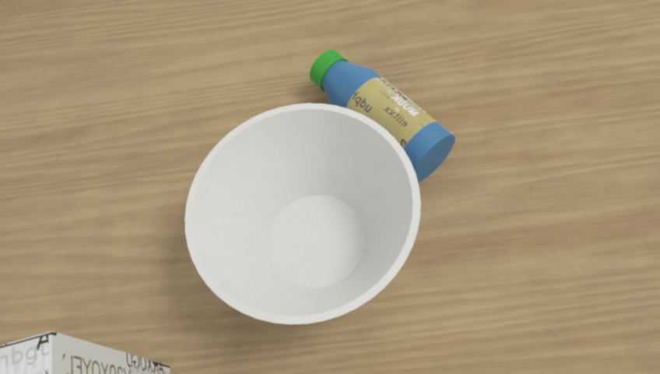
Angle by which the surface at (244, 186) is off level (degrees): 63
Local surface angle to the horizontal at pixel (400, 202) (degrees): 66
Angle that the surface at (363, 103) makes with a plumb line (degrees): 63
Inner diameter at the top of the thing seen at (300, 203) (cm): 13.1
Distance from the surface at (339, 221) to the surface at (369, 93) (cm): 9.3
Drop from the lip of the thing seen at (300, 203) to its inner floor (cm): 6.4
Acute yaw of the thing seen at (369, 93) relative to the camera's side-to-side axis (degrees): 49
